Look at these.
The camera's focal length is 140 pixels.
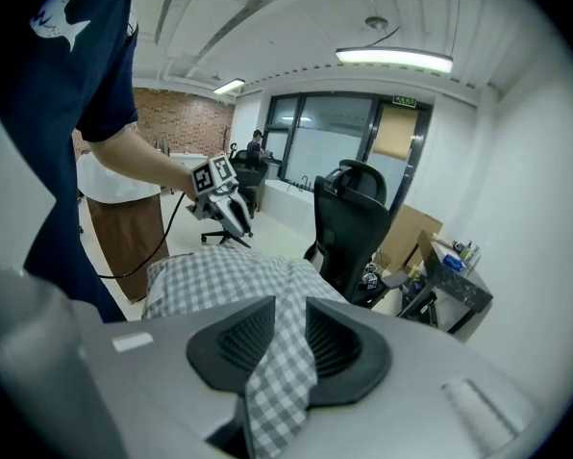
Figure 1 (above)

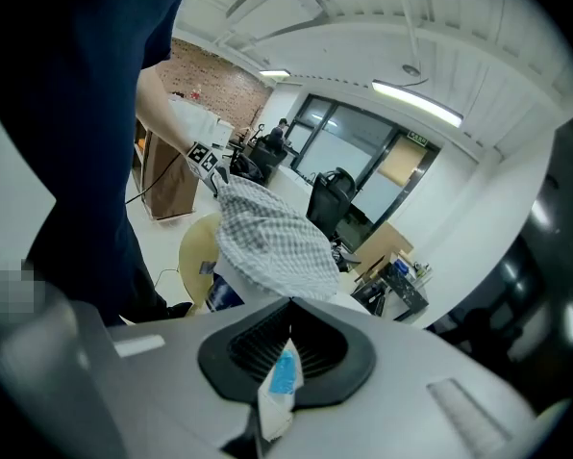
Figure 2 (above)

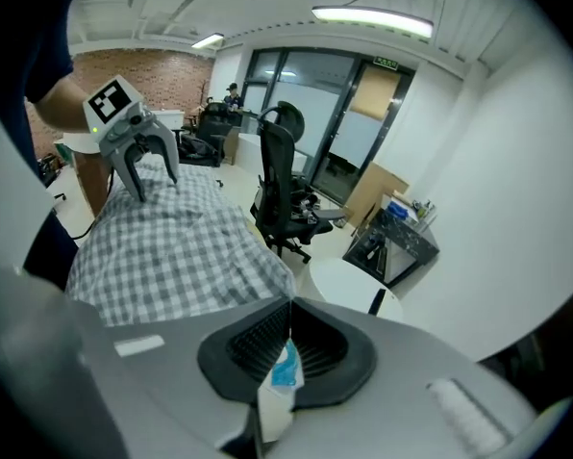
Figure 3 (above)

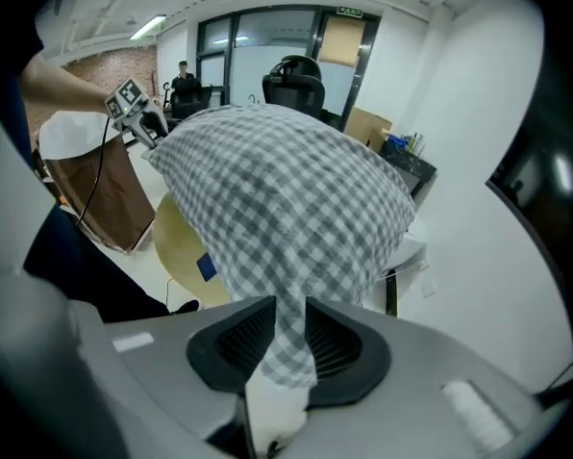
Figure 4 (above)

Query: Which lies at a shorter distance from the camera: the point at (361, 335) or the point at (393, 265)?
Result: The point at (361, 335).
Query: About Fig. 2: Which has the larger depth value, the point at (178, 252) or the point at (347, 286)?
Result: That's the point at (347, 286).
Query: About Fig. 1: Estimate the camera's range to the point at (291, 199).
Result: The camera is 2.4 metres from the point at (291, 199).
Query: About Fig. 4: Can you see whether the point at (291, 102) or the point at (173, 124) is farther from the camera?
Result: The point at (173, 124) is deeper.
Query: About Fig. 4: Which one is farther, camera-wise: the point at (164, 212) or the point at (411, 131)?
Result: Farther: the point at (411, 131)
